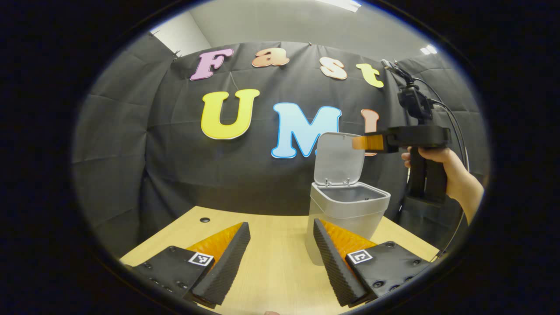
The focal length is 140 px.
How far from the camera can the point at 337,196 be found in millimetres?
493

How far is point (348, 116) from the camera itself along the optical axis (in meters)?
0.704

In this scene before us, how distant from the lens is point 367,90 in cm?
68.3

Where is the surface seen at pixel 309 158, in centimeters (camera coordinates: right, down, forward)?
(16.2, -2.0, 74.8)

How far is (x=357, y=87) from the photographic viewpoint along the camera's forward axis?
67.2cm

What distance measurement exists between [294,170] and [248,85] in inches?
25.14

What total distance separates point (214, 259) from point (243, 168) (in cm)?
69.7

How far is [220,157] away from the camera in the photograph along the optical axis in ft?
2.402

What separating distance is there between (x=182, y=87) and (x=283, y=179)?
1.001 metres

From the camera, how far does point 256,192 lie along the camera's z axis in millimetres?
771

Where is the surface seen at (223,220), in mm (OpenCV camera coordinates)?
(-310, 372, 672)

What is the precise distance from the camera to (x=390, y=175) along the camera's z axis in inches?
29.99

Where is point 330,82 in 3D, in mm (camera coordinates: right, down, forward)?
(316, -553, 693)

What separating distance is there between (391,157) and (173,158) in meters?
1.463

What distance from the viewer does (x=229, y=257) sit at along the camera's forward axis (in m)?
0.078

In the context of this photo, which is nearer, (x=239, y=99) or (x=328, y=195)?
(x=328, y=195)

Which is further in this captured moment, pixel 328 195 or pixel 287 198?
pixel 287 198

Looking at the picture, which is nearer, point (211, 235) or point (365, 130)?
point (211, 235)

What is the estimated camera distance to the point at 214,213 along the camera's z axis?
2.426 ft

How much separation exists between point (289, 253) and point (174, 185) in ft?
2.731

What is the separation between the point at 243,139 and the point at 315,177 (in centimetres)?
44.4
